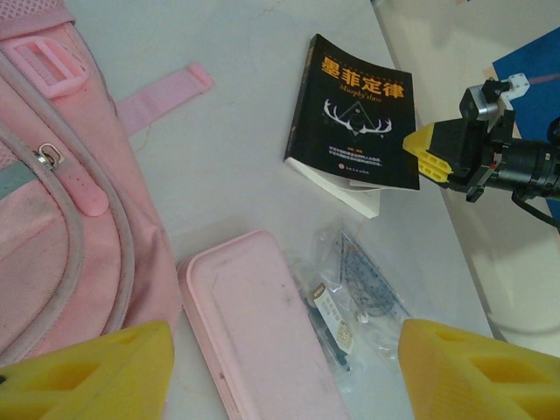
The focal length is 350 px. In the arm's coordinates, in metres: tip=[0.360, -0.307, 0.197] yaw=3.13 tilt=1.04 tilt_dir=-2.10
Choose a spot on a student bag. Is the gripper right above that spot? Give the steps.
Student bag: at (52, 219)
Where the gripper would land: (109, 348)
Offset right in the picture ≈ -0.051 m
Offset up in the picture ≈ 0.059 m
Picture right, in the arm's axes = (cos(yaw), sin(yaw)) = (cos(3.13), sin(3.13)) = (-1.000, 0.012)
Picture up, in the arm's axes = (-sin(yaw), cos(yaw)) = (-0.012, -1.000)
Move = offset right × picture right + offset up × picture up = -0.051 × (-1.000, 0.012) + 0.059 × (-0.012, -1.000) = (0.050, -0.060) m
Target = tip + move = (0.360, -0.307) + (0.050, -0.060) = (0.410, -0.367) m
Distance to move = √(0.050² + (-0.060)²) = 0.078 m
Lined up (within 0.02 m)? 0.078 ≥ 0.02, so no
